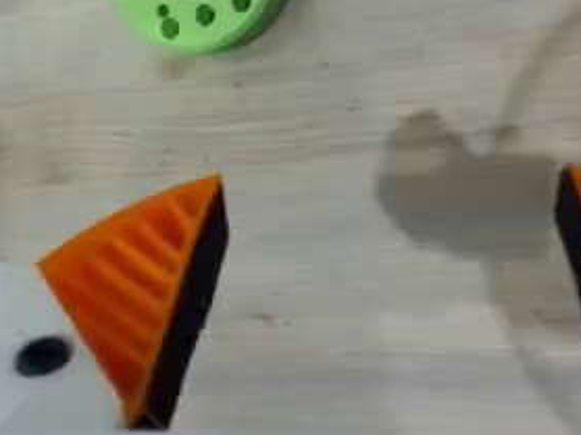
Camera distance of the surface at 357,244?
14.1 inches.
From this vantage point, how far off is the surface at 488,11?
12.4 inches.
how far between the surface at 298,157 and the surface at 409,96
2.4 inches.
If I'm looking through this camera, how far away is the surface at 425,200?
13.4 inches.
How far is the surface at 409,96 from where the picture was taken?
13.2 inches.
Can you measure the surface at 369,111 to the surface at 425,200?
1.9 inches.
